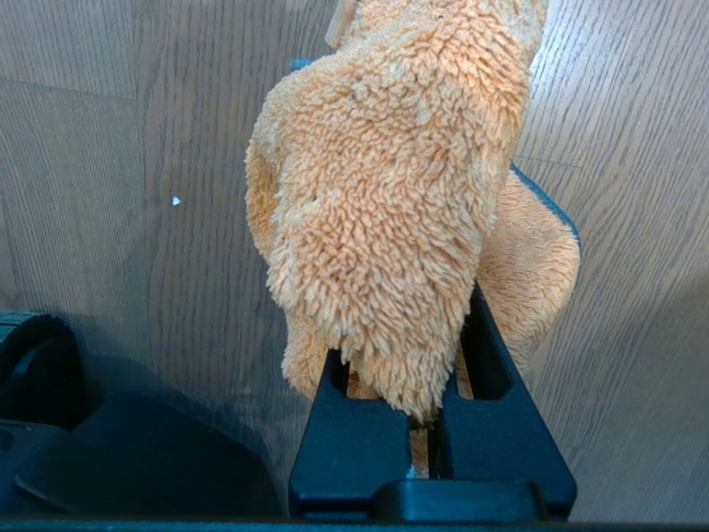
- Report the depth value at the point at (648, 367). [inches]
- Approx. 18.1 inches
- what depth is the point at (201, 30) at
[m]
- Approx. 0.368 metres
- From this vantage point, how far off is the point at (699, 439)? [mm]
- Approx. 487 millimetres
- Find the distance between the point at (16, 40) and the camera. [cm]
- Approx. 38.2 centimetres
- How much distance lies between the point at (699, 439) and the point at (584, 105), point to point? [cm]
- Approx. 38.0 centimetres
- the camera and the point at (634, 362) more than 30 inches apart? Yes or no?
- No
